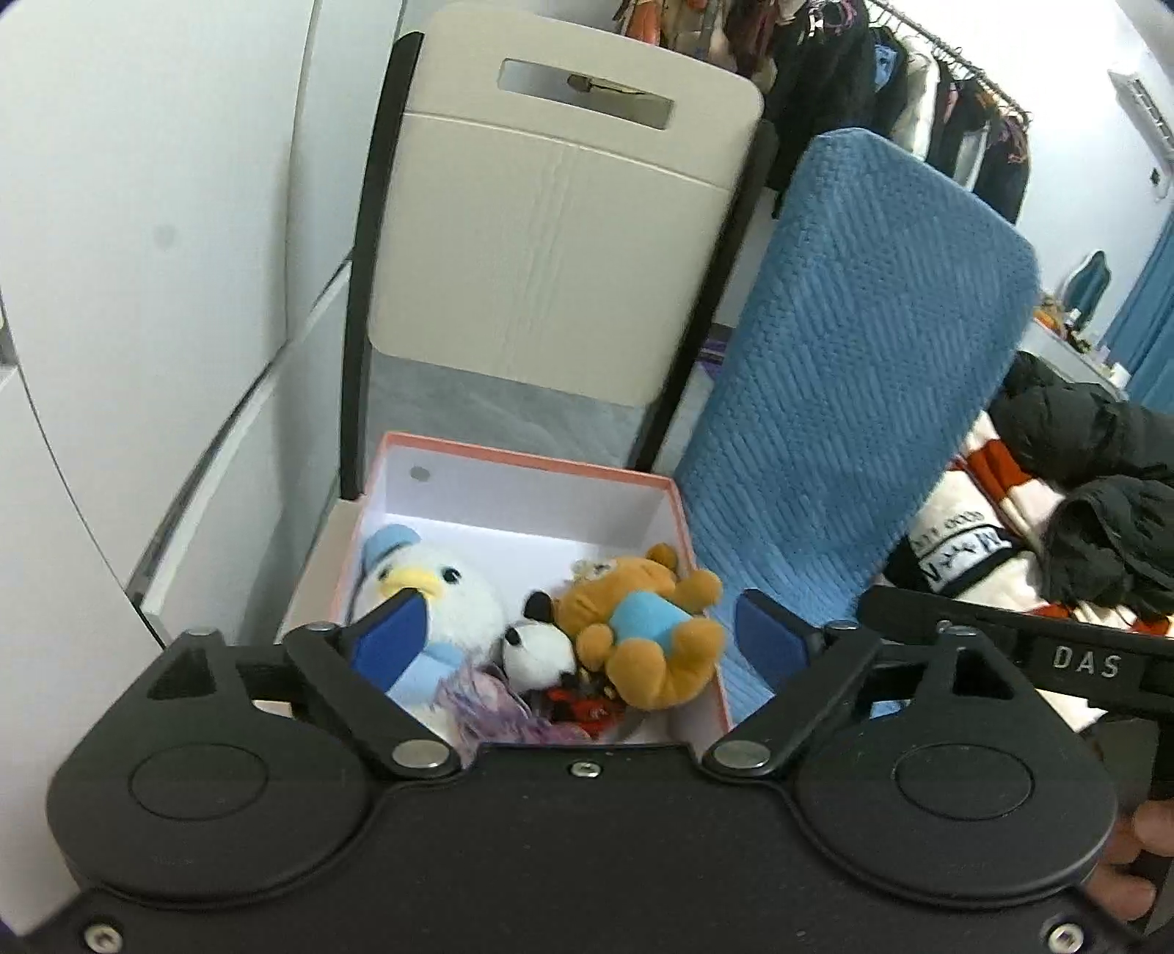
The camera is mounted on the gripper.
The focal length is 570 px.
Query: Locate the blue-covered chair with one point.
Result: x=844, y=382
Query: Where in the image do you see the small black-and-white toy, and how far from the camera (in mm)?
Result: x=540, y=650, 440mm
Query: Where in the image do you see an orange bear, and how far from the camera (in mm)?
Result: x=646, y=624, 438mm
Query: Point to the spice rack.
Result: Spice rack not visible
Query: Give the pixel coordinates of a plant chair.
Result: Not in view
